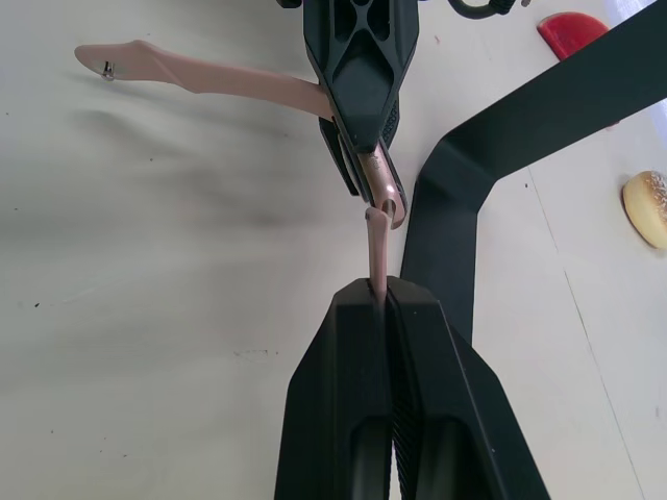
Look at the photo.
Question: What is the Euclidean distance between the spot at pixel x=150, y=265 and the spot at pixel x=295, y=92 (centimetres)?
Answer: approx. 8.3 cm

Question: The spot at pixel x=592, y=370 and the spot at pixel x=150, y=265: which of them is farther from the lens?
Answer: the spot at pixel x=592, y=370

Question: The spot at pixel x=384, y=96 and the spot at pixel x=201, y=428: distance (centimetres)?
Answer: approx. 12.3 cm

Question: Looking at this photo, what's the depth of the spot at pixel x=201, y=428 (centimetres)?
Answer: approx. 14.2 cm

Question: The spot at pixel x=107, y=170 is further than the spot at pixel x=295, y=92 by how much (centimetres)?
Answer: approx. 3.6 cm

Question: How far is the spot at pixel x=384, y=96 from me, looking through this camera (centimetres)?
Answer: approx. 10.6 cm

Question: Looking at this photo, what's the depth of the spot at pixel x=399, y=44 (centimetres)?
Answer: approx. 10.6 cm

